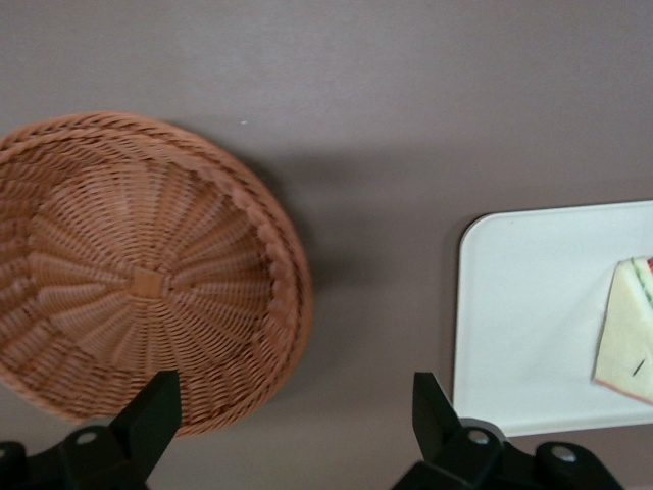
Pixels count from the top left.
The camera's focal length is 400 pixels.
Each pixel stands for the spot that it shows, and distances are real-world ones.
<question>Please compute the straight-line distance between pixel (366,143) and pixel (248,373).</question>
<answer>around 9.4 inches</answer>
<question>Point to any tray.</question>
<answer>(530,315)</answer>
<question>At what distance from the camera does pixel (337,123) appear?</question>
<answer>around 13.2 inches</answer>
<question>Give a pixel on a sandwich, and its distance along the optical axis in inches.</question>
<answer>(626,336), 15.3 inches</answer>
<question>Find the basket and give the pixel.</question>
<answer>(143,277)</answer>
